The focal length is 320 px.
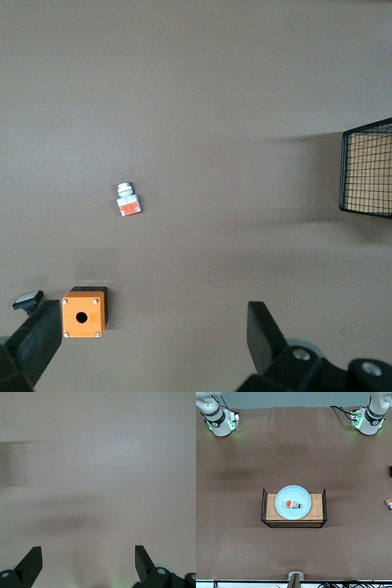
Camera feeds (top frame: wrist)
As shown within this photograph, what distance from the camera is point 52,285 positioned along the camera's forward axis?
626 mm

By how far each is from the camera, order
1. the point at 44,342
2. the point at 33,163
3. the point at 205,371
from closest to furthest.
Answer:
the point at 44,342, the point at 33,163, the point at 205,371

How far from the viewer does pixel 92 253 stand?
2.062ft

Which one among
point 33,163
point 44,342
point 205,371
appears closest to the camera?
point 44,342

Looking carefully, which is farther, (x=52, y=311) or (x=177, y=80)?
(x=177, y=80)

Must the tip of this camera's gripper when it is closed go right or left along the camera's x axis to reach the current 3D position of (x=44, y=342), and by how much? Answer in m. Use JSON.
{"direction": "left", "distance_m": 0.042}

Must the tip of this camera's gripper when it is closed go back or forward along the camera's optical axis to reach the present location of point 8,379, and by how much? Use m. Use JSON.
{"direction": "back", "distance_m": 0.081}

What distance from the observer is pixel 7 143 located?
1.987 feet

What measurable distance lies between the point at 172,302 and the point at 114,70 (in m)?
0.479

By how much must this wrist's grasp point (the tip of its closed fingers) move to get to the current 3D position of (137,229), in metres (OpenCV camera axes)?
(-0.096, 0.003, 0.469)

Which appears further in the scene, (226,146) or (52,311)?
(226,146)

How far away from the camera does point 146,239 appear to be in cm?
63.4

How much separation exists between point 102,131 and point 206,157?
21.3cm

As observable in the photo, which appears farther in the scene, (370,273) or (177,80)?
(370,273)

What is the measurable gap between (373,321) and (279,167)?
0.373 metres

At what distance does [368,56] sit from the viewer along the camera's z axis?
64.3cm

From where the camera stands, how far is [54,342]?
0.139 meters

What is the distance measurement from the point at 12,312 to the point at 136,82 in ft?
1.746

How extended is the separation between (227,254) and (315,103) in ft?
1.138

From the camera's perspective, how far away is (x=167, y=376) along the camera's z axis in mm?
652

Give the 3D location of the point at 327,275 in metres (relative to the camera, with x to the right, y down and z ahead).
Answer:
(0.268, 0.162, 0.660)

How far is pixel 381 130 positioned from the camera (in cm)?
55.0

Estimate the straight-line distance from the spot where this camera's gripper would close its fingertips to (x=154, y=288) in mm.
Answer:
497

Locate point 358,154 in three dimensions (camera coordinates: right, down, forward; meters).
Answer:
(0.301, -0.076, 0.607)

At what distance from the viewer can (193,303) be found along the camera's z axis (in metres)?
0.647

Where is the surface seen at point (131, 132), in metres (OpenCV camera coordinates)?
(-0.129, -0.125, 0.621)

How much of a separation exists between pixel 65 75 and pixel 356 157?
581 millimetres
